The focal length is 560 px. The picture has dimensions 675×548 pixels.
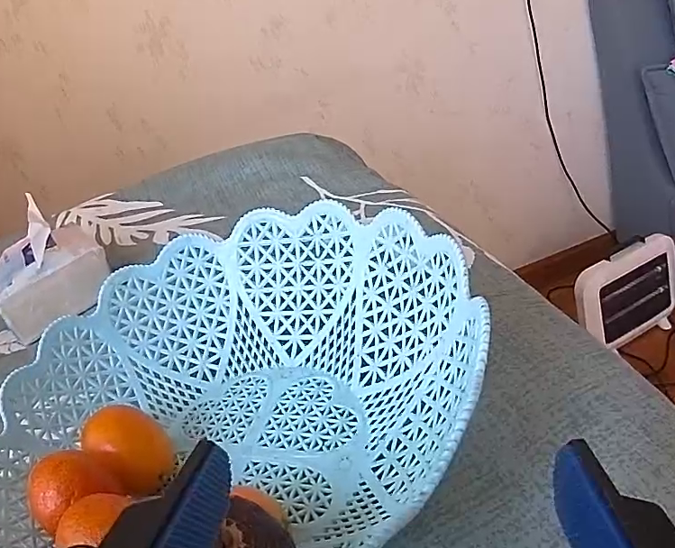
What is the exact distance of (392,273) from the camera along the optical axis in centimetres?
23.7

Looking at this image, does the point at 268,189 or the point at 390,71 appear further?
the point at 390,71

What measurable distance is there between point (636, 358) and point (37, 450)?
1.289 m

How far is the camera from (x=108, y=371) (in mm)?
259

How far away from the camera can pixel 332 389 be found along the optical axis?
23.8cm

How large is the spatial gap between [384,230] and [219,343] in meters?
0.104

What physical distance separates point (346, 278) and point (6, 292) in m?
0.271

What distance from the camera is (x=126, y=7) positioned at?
1.025 metres

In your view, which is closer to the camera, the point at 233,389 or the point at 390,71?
the point at 233,389

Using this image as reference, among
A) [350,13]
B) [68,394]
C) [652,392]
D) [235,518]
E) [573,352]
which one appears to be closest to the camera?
[235,518]

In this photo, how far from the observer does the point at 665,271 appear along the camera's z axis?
1.185 m

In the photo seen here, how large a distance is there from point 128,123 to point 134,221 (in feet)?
2.291

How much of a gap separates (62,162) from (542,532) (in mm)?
1216

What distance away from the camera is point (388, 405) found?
0.697ft

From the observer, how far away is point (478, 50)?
1250 mm

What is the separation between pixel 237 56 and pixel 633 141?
102.3 centimetres

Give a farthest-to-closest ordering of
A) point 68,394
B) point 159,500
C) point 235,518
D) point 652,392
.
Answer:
1. point 68,394
2. point 652,392
3. point 235,518
4. point 159,500

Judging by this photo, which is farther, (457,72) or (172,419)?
(457,72)

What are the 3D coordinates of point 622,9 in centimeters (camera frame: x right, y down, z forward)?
(71.9, -70.5, 118.8)

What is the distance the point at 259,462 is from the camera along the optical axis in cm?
21.3

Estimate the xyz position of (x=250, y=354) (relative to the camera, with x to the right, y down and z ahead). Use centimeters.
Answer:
(-4.3, 4.0, 27.2)

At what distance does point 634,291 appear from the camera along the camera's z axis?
1.172 meters

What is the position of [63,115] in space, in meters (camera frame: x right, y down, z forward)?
(-0.600, -0.348, 1.072)
